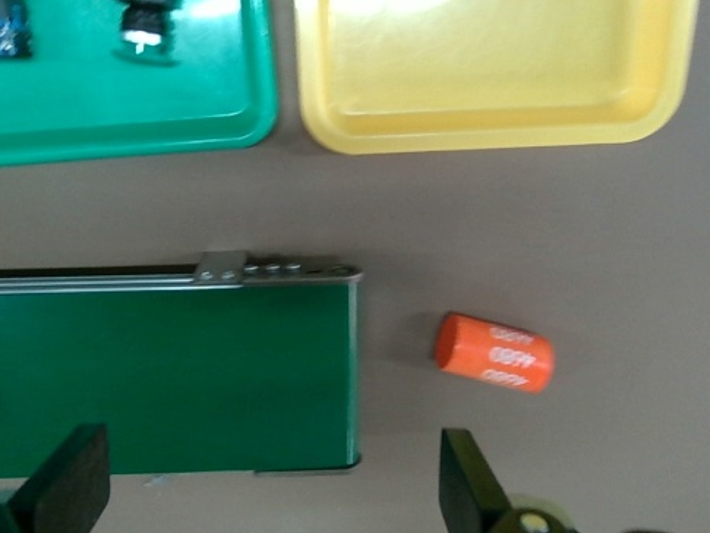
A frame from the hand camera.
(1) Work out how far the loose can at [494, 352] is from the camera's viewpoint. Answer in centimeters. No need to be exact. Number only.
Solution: 45
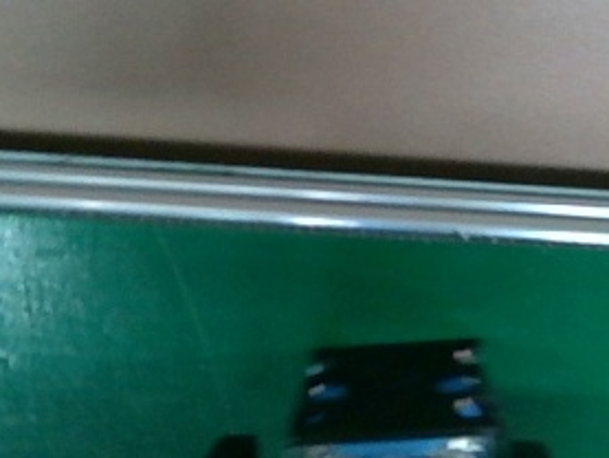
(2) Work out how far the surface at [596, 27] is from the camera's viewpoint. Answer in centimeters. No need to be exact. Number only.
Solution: 20
